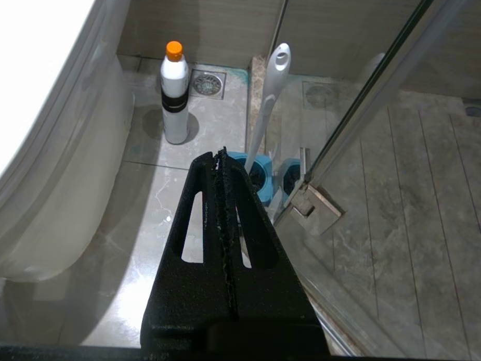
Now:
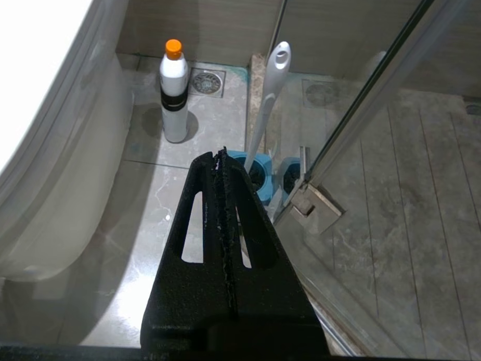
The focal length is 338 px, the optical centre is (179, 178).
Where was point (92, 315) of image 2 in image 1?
[92, 316]
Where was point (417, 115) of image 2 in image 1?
[416, 116]
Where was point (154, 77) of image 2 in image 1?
[155, 79]
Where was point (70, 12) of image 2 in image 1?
[71, 14]
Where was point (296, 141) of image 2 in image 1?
[296, 142]
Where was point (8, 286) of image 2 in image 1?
[8, 287]
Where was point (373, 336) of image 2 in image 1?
[373, 337]
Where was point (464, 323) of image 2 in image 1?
[464, 324]
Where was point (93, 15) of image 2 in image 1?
[95, 17]
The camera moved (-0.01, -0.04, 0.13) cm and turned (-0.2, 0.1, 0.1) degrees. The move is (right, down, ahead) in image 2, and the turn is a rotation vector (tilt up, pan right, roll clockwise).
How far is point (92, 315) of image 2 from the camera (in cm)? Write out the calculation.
Same point in image 1: (92, 316)
Lens distortion: small
With the camera's turn undone = (92, 316) rotated by (0.2, -0.1, -0.1) degrees = (92, 315)
Disparity in x = 92 - 92 = 0 px, too small to triangulate
Depth by eye ≈ 65.8 cm
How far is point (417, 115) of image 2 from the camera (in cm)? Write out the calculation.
Same point in image 1: (416, 116)
Lens distortion: too large to triangulate
Depth by eye ≈ 26.6 cm
